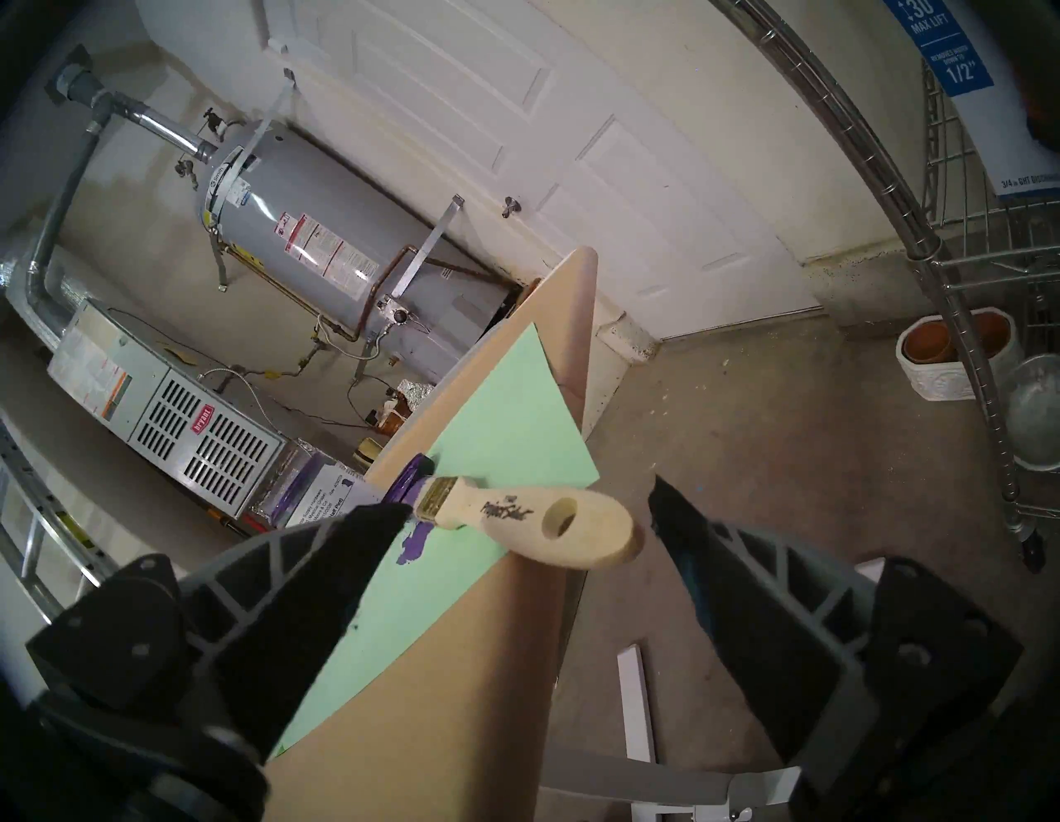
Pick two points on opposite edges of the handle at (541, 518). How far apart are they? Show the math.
Physical span ≈ 2.0 cm
Edges: (534, 559), (547, 486)
Apparent span = √((547 − 534)² + (559 − 486)²) = 74 px
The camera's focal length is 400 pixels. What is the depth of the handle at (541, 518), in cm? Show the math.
Depth = focal length × physical span / apparent span = 400 × 2.0 / 74 = 10.8 cm
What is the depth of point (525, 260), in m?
1.75
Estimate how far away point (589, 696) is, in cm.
94.9
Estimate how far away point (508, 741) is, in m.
0.08
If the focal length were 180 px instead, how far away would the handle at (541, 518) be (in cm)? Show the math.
Depth = focal length × physical span / apparent span = 180 × 2.0 / 74 = 4.9 cm
